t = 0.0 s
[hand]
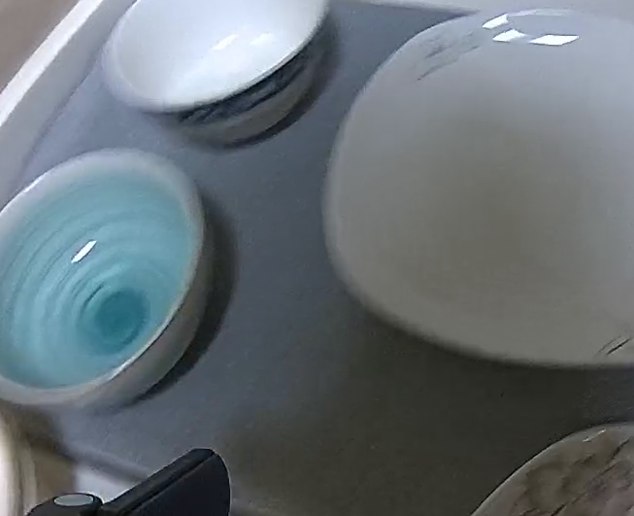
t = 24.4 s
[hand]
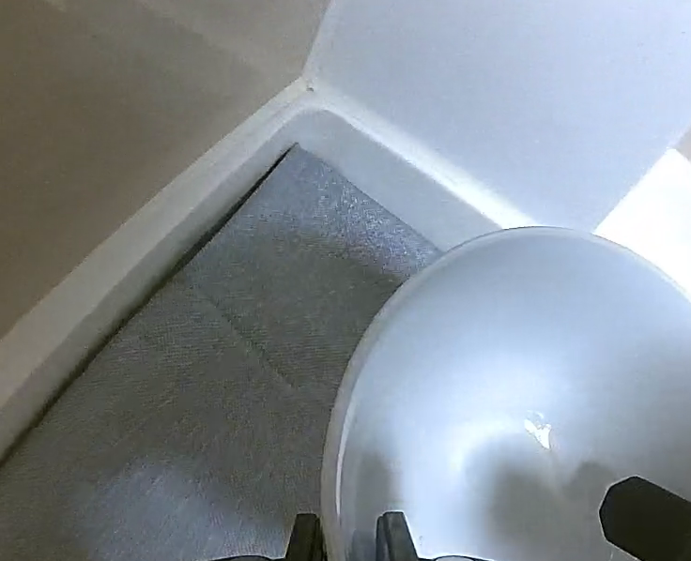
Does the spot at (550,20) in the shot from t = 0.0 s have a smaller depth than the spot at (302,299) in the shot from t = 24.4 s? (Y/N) N
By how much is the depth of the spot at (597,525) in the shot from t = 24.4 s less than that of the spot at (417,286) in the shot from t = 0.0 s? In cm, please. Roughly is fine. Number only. 12
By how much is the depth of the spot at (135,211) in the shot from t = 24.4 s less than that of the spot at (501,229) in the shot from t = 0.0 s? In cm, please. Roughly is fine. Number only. 10
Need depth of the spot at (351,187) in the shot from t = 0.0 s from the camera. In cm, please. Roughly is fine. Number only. 33
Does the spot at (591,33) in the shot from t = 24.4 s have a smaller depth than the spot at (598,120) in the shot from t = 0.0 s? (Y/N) Y
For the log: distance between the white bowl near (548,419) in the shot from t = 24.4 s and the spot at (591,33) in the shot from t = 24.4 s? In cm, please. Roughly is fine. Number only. 13
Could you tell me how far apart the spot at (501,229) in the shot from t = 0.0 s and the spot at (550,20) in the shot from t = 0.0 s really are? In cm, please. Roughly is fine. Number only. 13
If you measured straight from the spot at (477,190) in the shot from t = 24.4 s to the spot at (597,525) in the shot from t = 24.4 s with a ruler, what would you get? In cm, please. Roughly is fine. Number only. 15
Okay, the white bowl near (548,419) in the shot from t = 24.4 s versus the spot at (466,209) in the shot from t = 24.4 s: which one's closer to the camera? white bowl near (548,419) in the shot from t = 24.4 s
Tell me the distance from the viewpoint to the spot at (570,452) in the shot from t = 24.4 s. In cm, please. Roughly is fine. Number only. 18
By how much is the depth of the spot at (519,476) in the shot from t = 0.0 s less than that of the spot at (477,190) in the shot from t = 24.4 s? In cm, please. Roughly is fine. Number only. 5
